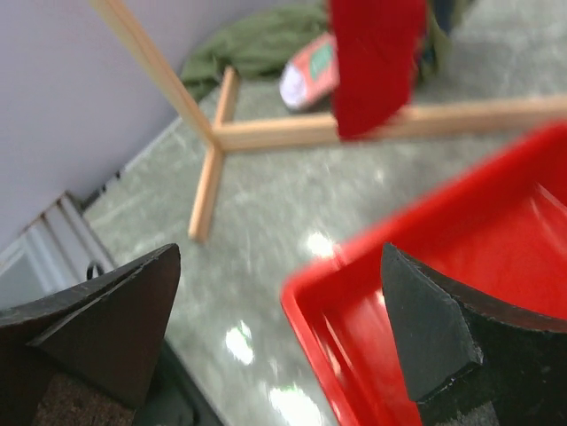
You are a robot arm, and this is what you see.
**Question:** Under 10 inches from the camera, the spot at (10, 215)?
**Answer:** No

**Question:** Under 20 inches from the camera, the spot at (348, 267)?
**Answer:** Yes

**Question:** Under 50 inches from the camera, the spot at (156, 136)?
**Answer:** Yes

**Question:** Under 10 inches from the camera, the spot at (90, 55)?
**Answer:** No

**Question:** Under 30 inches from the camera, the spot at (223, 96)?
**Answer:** Yes

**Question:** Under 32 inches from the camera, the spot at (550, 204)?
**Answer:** Yes

